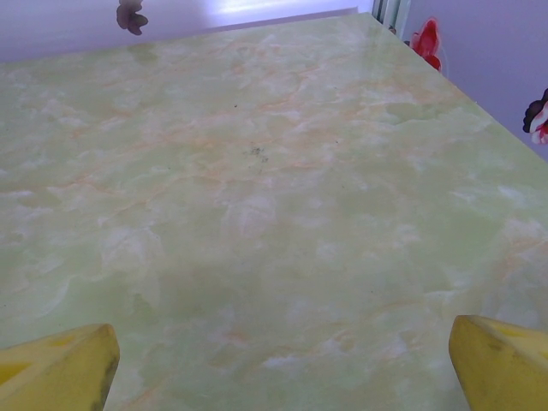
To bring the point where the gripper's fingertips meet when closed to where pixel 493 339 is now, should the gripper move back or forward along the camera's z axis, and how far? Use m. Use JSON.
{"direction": "back", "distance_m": 0.017}

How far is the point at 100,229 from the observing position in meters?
0.20

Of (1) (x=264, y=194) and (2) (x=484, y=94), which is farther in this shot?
(2) (x=484, y=94)

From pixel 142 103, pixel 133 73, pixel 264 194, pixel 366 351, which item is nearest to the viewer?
pixel 366 351

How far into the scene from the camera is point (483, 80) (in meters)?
0.34

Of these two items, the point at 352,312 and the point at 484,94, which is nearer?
the point at 352,312

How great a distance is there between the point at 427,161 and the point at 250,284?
0.492 feet

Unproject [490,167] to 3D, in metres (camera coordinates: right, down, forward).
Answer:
(0.146, -0.026, 0.225)

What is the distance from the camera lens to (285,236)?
192mm

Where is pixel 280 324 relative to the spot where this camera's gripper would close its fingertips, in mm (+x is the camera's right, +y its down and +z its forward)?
(0, 20, 66)

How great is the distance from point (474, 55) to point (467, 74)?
21 mm

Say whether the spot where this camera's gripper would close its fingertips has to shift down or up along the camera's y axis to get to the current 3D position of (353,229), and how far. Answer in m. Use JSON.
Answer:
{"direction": "up", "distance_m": 0.023}

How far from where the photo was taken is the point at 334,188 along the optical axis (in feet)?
0.71

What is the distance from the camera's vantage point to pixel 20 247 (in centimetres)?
19.1

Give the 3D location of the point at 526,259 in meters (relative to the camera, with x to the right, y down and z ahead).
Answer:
(0.135, 0.029, 0.178)

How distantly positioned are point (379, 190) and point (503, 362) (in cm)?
14.9

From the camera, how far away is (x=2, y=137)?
262 millimetres

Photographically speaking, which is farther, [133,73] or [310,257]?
[133,73]

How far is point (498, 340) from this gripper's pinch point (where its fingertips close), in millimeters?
52

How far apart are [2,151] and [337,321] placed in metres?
0.27

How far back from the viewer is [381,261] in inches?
7.07

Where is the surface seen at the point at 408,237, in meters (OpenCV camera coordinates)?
(0.075, 0.018, 0.189)

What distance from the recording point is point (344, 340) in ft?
0.50

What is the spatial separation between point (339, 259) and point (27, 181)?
21.7 centimetres

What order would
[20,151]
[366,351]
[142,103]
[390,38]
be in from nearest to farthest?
[366,351], [20,151], [142,103], [390,38]

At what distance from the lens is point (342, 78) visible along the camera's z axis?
1.012ft

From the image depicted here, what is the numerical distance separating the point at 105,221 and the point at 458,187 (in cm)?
22.3
